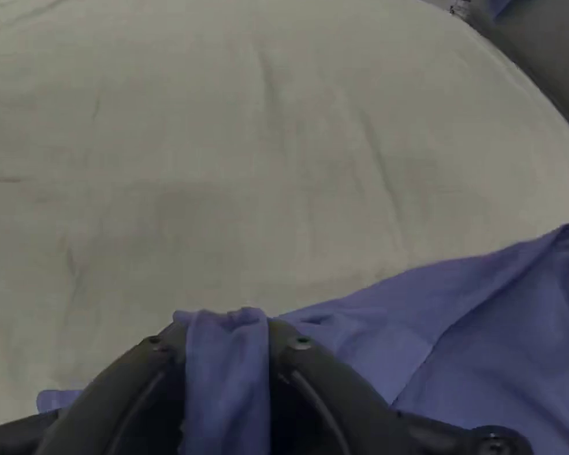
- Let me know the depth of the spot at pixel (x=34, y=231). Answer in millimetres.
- 195 millimetres
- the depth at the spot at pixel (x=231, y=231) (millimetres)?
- 249 millimetres
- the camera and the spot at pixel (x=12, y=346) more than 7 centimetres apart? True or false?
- true
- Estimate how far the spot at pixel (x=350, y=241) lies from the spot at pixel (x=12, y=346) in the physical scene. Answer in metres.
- 0.264 metres
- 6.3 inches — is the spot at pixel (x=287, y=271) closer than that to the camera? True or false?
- false
